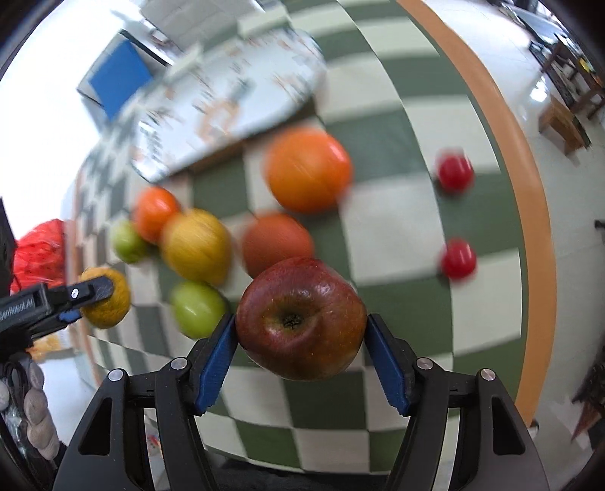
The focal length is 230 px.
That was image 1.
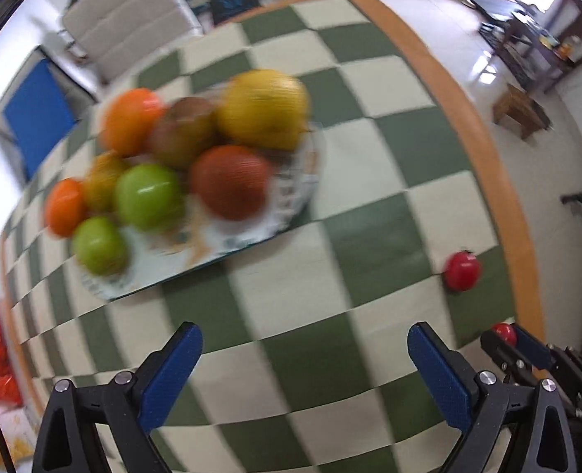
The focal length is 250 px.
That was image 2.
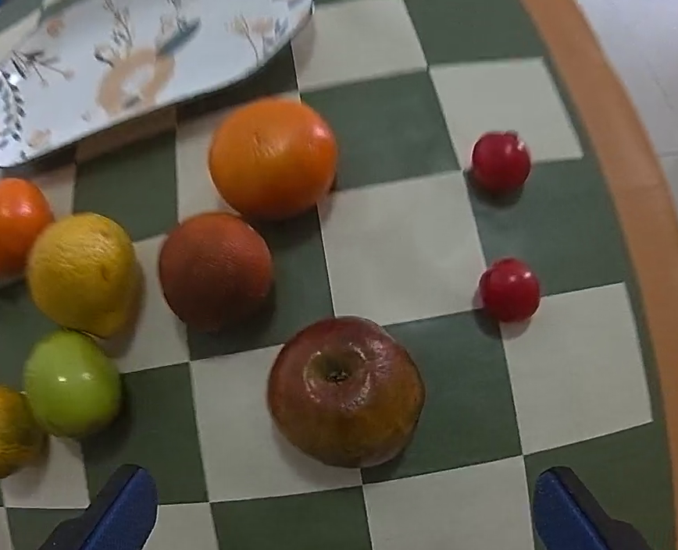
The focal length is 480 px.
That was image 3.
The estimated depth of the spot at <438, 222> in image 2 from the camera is 7.4 inches.
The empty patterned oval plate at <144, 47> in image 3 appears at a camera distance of 11.9 inches.
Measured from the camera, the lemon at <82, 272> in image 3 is 8.2 inches away.
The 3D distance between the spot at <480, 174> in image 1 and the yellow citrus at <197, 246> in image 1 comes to 10.0 inches.
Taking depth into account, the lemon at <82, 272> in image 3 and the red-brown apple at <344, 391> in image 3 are 5.4 inches apart.
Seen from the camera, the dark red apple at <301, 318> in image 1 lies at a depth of 3.7 inches.
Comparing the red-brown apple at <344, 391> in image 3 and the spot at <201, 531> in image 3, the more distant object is the spot at <201, 531> in image 3.
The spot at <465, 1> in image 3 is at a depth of 11.2 inches.
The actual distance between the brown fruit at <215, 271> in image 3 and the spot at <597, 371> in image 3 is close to 7.4 inches.
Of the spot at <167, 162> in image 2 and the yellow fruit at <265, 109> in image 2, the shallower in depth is the yellow fruit at <265, 109> in image 2.
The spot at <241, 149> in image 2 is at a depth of 6.2 inches.
